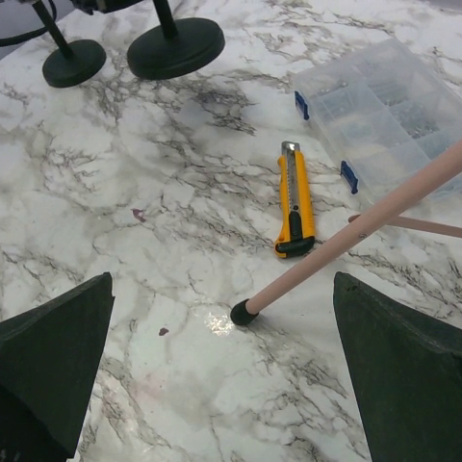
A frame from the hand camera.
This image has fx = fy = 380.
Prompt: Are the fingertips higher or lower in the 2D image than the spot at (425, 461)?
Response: higher

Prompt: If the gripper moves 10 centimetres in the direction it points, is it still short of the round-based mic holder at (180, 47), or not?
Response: yep

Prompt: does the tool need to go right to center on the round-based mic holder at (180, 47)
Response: nope

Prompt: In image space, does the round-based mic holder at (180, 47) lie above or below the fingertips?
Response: above

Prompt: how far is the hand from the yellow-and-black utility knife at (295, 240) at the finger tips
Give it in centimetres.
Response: ~21.9 centimetres

